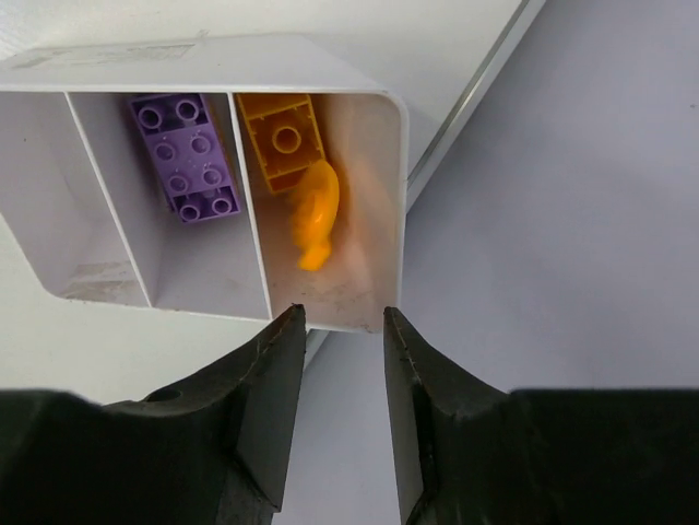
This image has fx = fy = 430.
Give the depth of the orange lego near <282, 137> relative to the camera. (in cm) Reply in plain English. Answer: From where the picture was taken, the orange lego near <282, 137> is about 20.9 cm away.
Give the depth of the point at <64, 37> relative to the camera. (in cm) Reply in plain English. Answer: From where the picture was taken, the point at <64, 37> is about 19.7 cm away.
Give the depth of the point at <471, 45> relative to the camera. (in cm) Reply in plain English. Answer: From where the picture was taken, the point at <471, 45> is about 25.1 cm away.
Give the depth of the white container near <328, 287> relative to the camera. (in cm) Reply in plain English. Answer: From where the picture was taken, the white container near <328, 287> is about 19.6 cm away.
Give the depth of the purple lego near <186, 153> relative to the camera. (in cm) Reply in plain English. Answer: From where the picture was taken, the purple lego near <186, 153> is about 19.6 cm away.
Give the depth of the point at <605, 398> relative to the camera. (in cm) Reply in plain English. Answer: From where the picture was taken, the point at <605, 398> is about 3.3 cm away.
